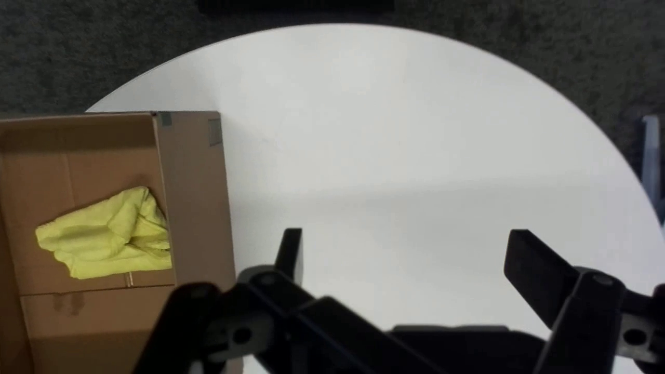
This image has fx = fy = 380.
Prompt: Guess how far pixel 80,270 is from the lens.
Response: approximately 0.594 metres

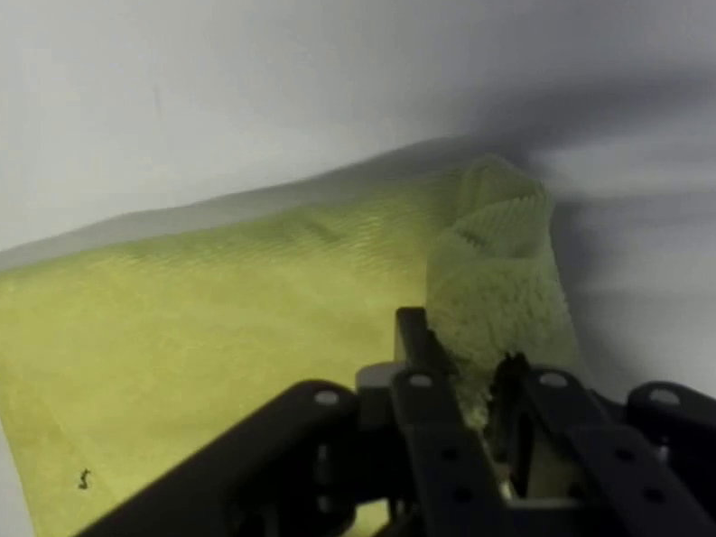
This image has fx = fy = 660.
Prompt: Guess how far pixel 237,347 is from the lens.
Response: approximately 0.232 metres

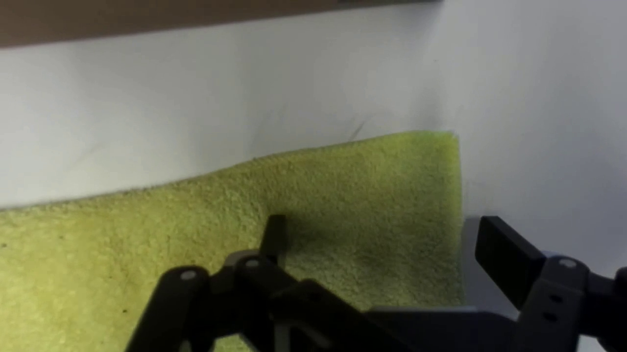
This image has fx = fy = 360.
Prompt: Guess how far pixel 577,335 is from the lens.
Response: approximately 0.080 metres

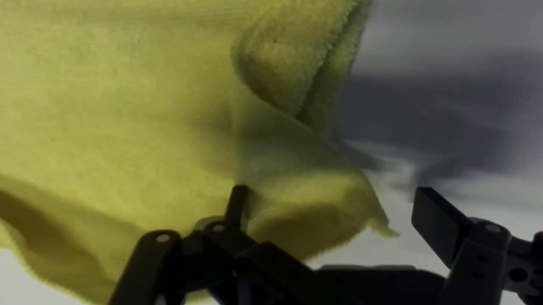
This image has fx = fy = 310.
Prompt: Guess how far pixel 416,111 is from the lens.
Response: approximately 0.153 metres

